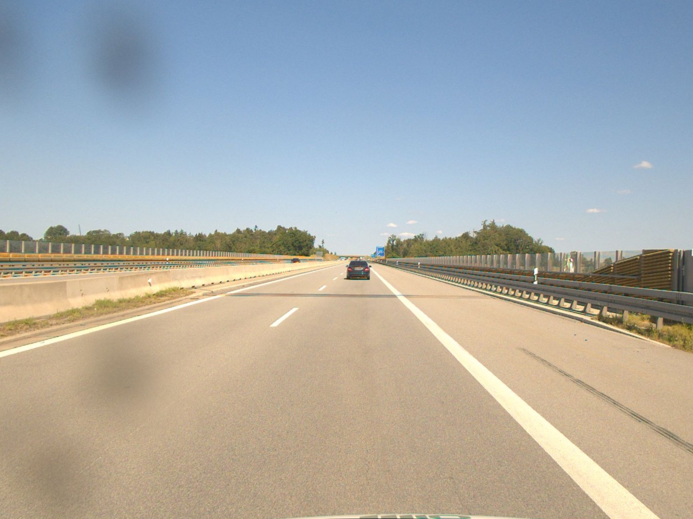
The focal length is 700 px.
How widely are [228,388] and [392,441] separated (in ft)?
9.58

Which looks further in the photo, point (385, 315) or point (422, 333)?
point (385, 315)

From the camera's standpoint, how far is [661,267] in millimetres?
17705

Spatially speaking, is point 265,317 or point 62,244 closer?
point 265,317

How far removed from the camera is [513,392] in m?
8.15

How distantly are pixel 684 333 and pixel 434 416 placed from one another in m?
9.37

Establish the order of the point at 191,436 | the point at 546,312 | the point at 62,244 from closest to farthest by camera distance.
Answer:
the point at 191,436
the point at 546,312
the point at 62,244

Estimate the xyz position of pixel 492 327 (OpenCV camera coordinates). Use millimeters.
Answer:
(3288, 1474, 15673)

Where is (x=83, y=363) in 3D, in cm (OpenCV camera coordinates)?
(-383, 144, 1040)

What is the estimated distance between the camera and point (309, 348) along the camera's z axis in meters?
12.1

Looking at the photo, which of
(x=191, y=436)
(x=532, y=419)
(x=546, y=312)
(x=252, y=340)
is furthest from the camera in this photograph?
(x=546, y=312)

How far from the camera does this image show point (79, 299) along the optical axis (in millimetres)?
19063

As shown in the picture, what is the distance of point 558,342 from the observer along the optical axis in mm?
12938

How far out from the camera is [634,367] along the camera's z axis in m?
10.1

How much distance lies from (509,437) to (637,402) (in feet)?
7.61

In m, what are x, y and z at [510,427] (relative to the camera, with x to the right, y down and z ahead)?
(1.52, 1.48, 6.44)

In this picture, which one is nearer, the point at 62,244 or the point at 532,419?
the point at 532,419

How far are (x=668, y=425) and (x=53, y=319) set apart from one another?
14.1 m

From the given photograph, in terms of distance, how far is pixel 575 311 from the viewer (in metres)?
19.6

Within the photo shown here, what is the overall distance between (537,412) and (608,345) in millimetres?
6333

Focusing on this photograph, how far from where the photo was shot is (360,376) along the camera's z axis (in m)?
9.30

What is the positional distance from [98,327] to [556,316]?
11713 mm

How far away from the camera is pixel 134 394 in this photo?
801 centimetres
